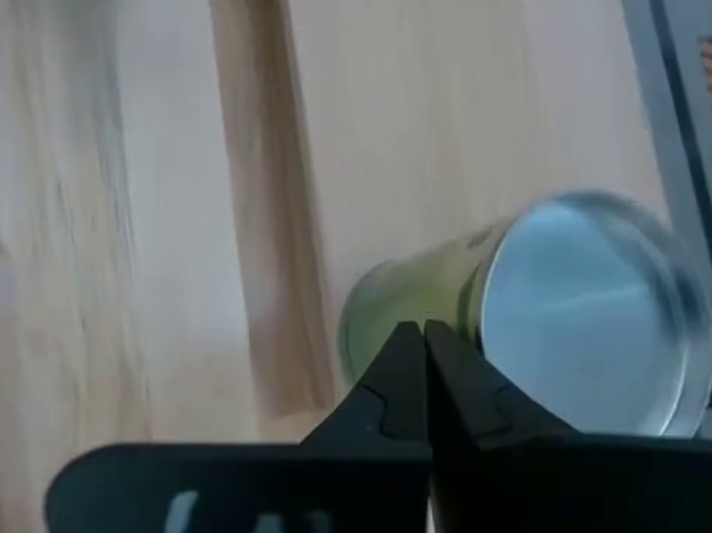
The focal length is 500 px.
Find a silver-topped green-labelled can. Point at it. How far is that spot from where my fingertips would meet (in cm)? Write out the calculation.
Where the fingertips would meet: pixel (412, 346), depth ≈ 10.9 cm
Silver-topped green-labelled can: pixel (564, 287), depth ≈ 12.5 cm
Forward = object depth - fingertip depth = 12.5 - 10.9 = 1.6 cm
Right of the fingertips ≈ 4.0 cm
Down from the fingertips ≈ -1.2 cm
Total distance = √(forward² + right² + down²) = √(1.6² + 4.0² + (-1.2)²) = 4.5 cm
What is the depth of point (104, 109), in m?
0.217
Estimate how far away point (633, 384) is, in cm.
12.7
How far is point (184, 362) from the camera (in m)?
0.212
